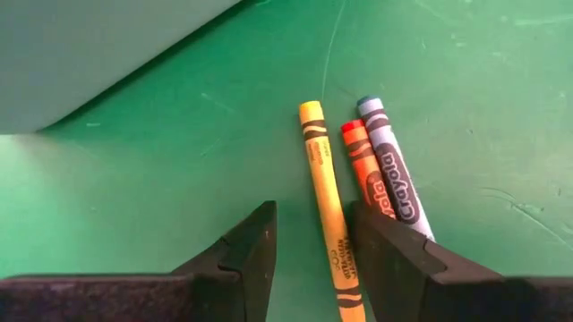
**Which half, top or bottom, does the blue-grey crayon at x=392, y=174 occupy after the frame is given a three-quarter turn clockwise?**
Top.

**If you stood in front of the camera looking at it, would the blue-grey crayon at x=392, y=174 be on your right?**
No.

